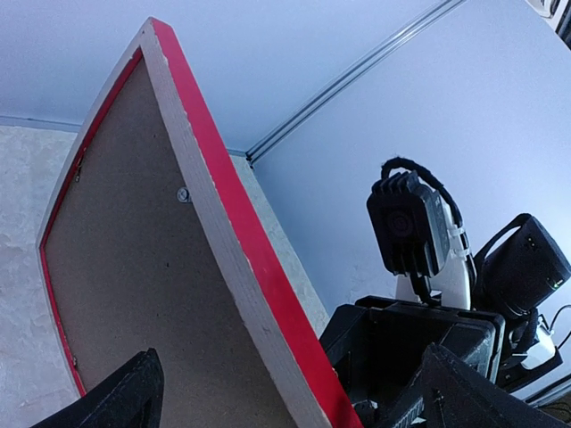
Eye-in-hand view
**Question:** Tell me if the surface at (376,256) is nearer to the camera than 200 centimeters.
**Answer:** Yes

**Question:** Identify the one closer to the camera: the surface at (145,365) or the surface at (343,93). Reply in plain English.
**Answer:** For the surface at (145,365) versus the surface at (343,93), closer to the camera is the surface at (145,365).

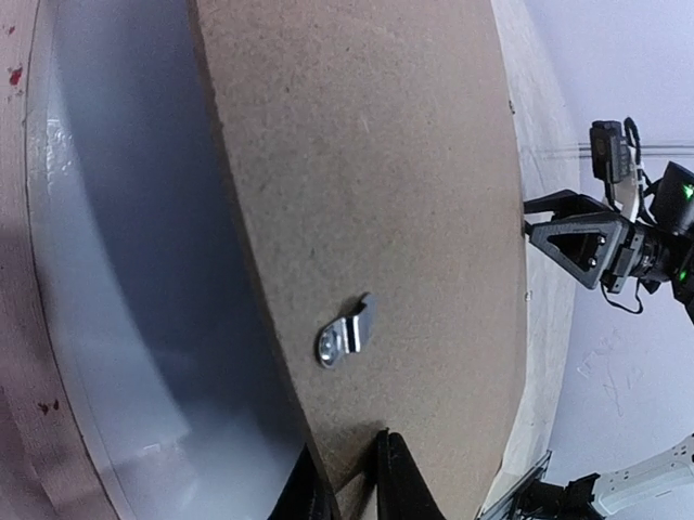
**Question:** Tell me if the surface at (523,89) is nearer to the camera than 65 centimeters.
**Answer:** Yes

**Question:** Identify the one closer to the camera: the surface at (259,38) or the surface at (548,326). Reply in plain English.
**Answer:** For the surface at (259,38) versus the surface at (548,326), closer to the camera is the surface at (259,38).

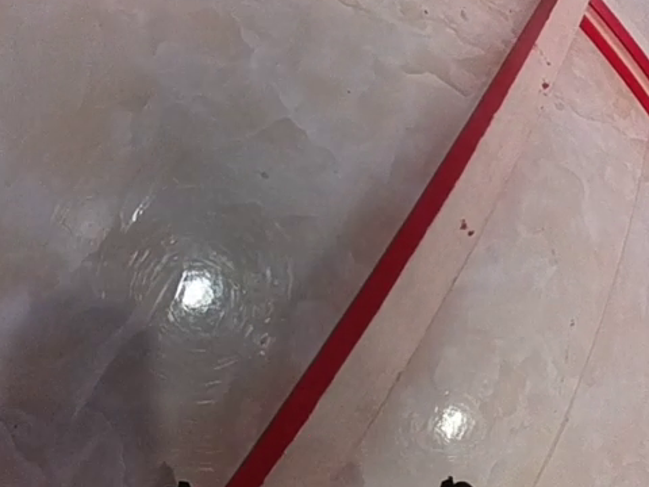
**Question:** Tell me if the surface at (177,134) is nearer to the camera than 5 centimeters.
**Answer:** No

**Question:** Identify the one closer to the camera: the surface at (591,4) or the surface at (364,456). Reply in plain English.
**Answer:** For the surface at (591,4) versus the surface at (364,456), closer to the camera is the surface at (364,456).

